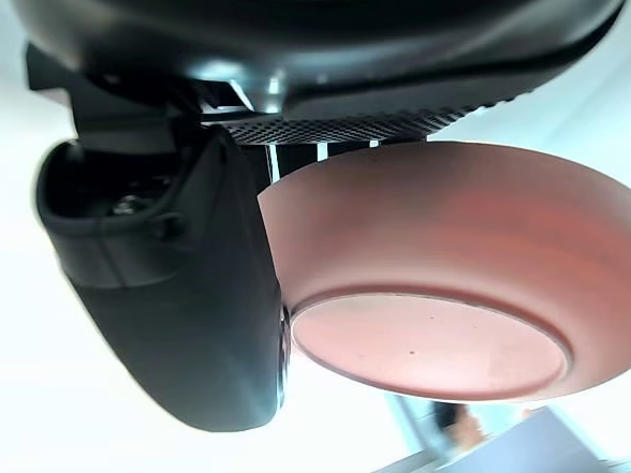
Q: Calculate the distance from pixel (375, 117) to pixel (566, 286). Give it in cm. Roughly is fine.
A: Estimated: 7 cm.
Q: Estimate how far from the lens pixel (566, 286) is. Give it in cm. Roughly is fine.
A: 9 cm from the camera.
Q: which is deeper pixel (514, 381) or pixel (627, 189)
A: pixel (514, 381)
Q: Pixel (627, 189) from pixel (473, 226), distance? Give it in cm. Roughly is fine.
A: Roughly 6 cm.
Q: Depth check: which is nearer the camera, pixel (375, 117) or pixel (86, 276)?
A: Should be pixel (86, 276).
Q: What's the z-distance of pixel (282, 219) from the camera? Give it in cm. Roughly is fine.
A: Depth: 10 cm.
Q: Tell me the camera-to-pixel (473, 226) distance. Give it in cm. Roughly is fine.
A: Roughly 8 cm from the viewpoint.
